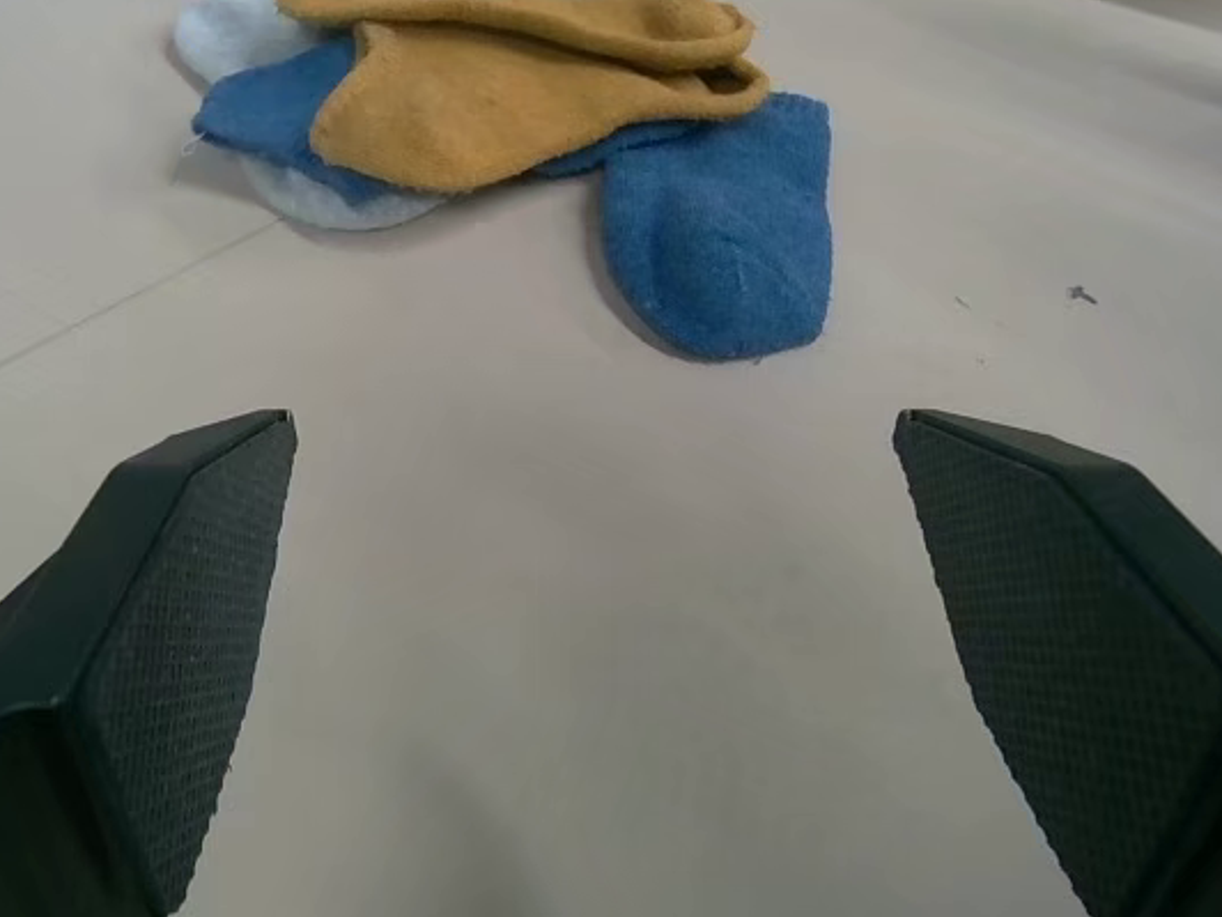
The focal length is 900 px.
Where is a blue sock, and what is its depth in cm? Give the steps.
Location: (713, 214)
Edges: (602, 229), (827, 225)
Size in pixels = √((827 - 602)² + (229 - 225)²) = 225 px
Physical size ≈ 7.1 cm
Distance = focal length · physical size / size in pixels = 900 · 7.1 / 225 = 28.4 cm
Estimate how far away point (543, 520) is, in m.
0.204
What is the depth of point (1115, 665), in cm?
6.6
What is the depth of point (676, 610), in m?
0.186
